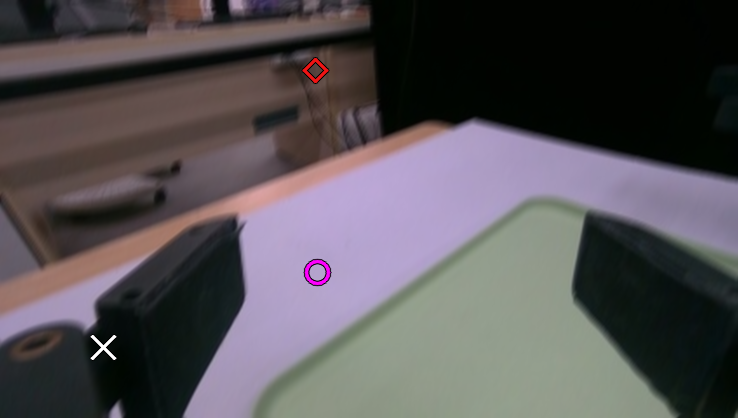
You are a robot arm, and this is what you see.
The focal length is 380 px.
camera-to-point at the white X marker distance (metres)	0.061
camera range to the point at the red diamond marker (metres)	1.504
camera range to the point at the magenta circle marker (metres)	0.349
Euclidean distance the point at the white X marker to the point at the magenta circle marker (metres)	0.291
